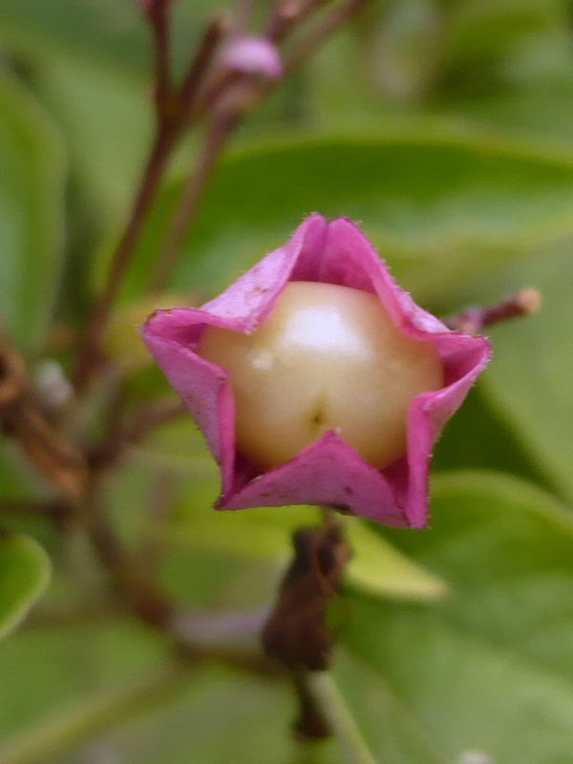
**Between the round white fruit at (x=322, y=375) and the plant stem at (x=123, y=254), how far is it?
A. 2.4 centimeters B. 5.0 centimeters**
A

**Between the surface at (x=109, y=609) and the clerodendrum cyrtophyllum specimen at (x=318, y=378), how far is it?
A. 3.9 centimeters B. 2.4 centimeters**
A

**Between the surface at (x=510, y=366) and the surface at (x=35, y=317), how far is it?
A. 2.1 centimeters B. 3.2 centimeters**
B

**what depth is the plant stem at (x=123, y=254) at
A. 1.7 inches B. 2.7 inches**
B

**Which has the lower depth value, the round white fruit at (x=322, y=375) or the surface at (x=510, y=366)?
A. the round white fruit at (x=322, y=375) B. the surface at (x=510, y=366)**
A

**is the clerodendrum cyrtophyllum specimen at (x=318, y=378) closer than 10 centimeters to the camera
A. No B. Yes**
B

